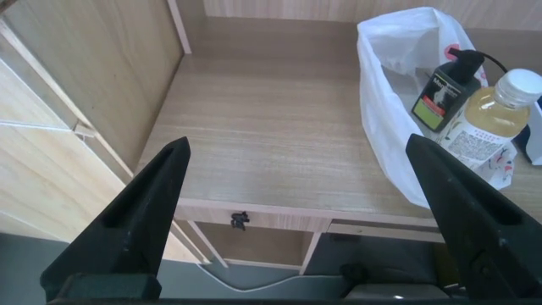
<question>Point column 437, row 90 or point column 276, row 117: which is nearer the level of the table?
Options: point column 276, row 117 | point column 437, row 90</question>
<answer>point column 276, row 117</answer>
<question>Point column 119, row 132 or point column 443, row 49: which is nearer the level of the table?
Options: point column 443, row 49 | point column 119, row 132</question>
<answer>point column 119, row 132</answer>
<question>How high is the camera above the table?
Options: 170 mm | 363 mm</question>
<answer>363 mm</answer>
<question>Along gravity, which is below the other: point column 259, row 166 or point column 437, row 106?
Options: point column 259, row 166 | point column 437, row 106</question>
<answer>point column 259, row 166</answer>
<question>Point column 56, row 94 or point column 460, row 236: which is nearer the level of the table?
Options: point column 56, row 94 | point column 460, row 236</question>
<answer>point column 56, row 94</answer>
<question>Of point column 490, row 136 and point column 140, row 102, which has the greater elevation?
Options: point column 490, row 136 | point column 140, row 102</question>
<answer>point column 490, row 136</answer>
